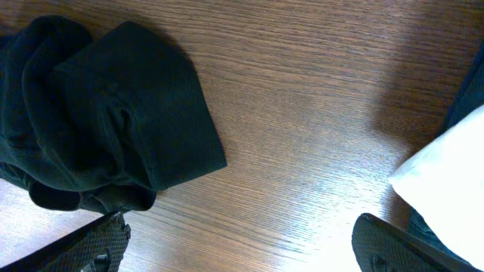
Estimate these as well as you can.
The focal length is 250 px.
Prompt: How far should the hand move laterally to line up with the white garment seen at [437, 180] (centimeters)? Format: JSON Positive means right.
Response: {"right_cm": 11.6}

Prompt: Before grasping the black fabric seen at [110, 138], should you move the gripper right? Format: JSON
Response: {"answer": false}

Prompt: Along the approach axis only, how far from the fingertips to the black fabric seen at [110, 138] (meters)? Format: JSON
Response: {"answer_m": 0.104}

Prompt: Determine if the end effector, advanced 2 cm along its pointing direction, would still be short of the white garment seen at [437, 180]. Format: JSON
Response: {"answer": true}

